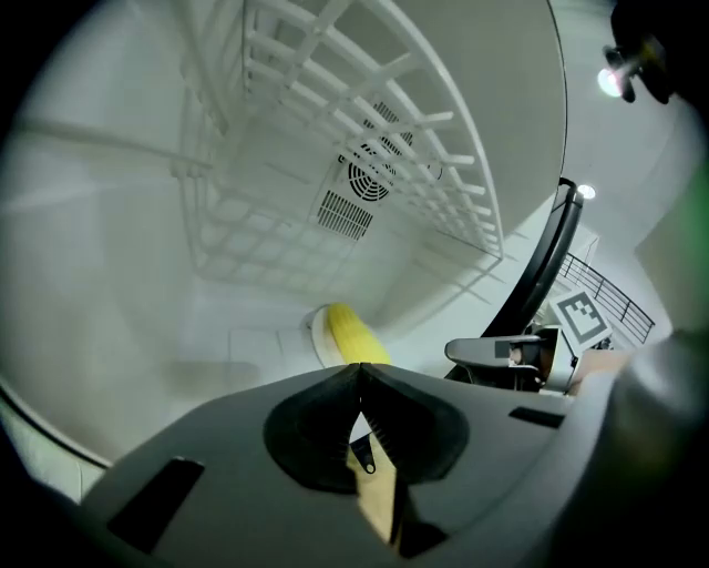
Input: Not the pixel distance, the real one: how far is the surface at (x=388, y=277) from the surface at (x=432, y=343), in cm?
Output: The distance is about 15.8 cm.
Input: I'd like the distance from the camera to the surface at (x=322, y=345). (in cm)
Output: Maybe 23.9 cm.
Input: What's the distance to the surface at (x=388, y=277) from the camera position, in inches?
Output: 13.8 in from the camera.
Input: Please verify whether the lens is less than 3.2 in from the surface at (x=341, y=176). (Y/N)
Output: N.
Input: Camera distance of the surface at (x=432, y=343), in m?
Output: Roughly 0.287 m from the viewpoint.
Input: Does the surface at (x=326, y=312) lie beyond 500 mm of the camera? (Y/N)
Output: N.
